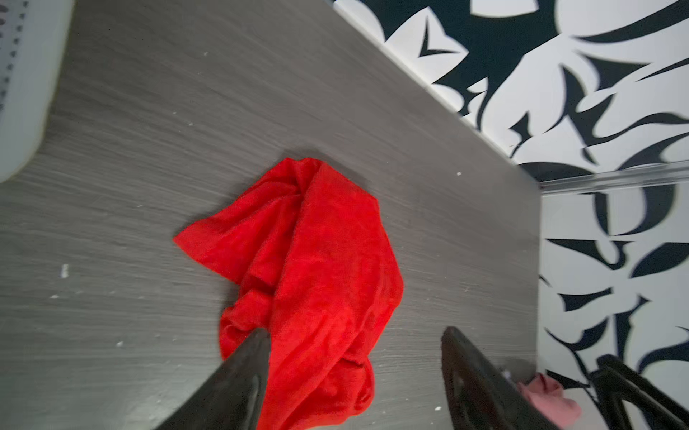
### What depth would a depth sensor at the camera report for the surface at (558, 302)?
64.8 cm

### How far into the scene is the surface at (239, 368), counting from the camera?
7.1 cm

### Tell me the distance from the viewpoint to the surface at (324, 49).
32.9 cm

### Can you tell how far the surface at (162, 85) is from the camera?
22.6 cm

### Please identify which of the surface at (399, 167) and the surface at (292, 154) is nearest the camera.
The surface at (292, 154)

